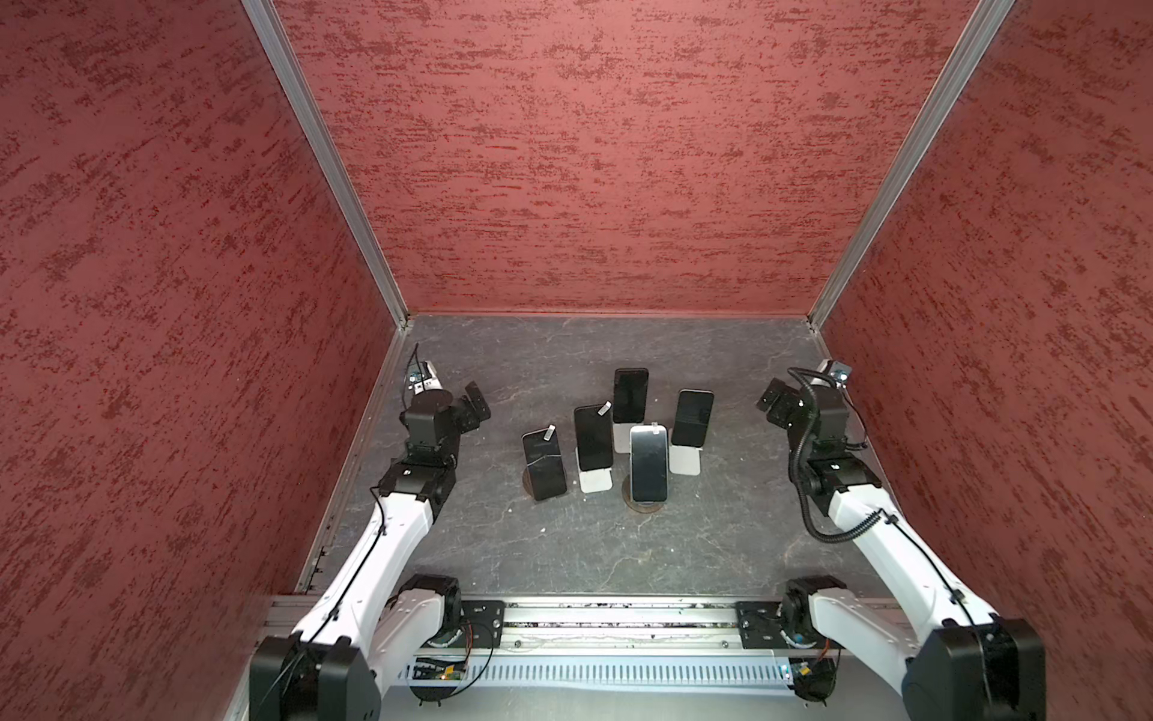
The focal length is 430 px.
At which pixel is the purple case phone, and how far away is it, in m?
(542, 455), 0.854 m
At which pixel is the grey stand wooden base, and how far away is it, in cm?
(639, 507), 88.7 cm
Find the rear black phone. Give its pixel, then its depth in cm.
(630, 387), 109.6 cm
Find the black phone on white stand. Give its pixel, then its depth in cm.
(596, 417), 84.6 cm
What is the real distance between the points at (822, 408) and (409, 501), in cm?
56.2
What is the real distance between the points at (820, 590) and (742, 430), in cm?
40.5
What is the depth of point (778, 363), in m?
1.139
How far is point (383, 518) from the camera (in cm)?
52.2
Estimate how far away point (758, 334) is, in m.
1.198
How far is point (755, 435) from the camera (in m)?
1.003
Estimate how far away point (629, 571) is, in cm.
81.4
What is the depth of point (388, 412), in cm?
103.8
